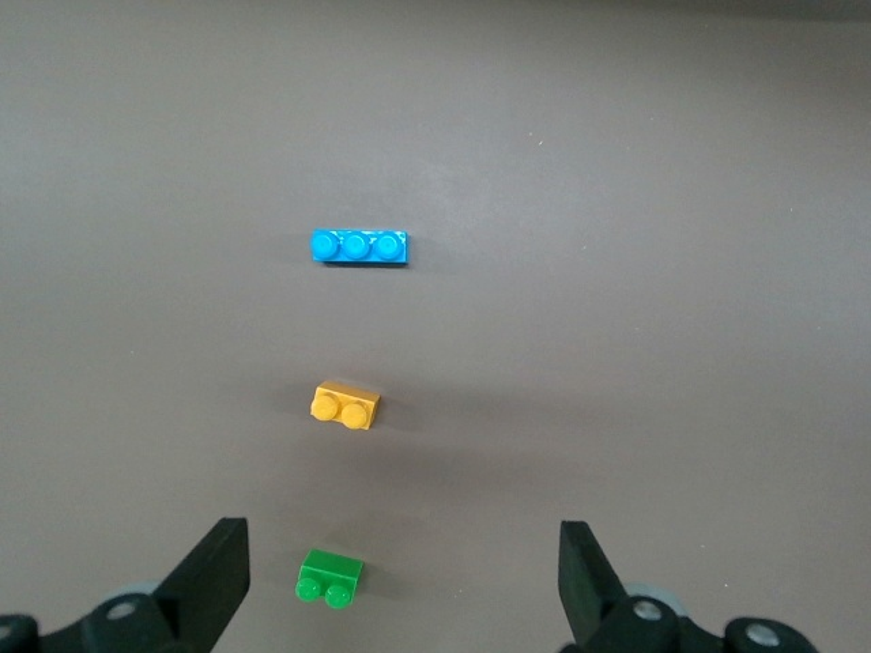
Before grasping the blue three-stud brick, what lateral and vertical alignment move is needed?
6.9 cm to the left and 11.5 cm up.
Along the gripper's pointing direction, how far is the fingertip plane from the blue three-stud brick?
About 36.8 cm.
